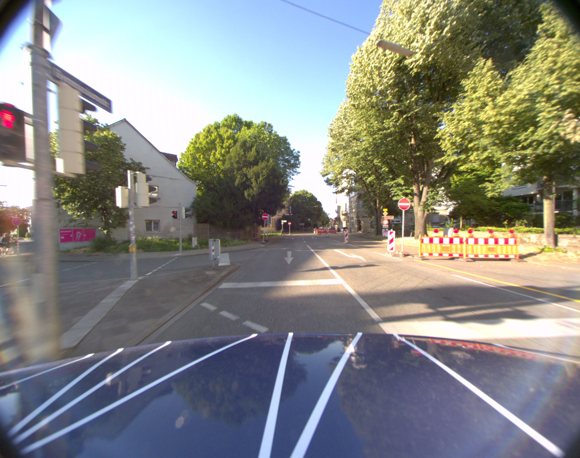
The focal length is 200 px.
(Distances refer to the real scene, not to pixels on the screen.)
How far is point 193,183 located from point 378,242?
69.0 ft

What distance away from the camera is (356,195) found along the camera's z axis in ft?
151

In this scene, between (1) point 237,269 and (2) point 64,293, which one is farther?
(1) point 237,269

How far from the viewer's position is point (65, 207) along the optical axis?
1374 centimetres

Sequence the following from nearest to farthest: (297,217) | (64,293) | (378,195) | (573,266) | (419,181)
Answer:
(64,293) < (573,266) < (419,181) < (378,195) < (297,217)

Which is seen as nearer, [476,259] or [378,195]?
[476,259]

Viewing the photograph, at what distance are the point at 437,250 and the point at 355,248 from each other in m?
5.30

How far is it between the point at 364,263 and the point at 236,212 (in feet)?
45.6

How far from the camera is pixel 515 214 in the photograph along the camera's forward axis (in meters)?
23.0

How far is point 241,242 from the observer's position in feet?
63.6

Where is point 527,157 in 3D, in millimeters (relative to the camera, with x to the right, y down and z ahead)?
(8014, -2504, 6912)

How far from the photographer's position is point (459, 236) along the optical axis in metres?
17.7

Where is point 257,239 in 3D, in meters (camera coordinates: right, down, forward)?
(-3.89, 0.90, 23.37)

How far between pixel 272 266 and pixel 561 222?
28561 mm

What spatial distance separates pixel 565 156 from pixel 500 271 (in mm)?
4287

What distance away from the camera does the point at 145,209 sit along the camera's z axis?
616cm

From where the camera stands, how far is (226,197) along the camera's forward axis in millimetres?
20112

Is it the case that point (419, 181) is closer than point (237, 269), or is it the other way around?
point (237, 269)

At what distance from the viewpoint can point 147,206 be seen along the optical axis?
627cm

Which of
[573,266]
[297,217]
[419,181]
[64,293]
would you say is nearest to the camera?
[64,293]

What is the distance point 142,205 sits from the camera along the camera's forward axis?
20.1 feet

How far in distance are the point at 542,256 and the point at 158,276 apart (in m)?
16.0

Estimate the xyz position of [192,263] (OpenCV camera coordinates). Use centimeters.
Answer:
(-512, 166, 1057)
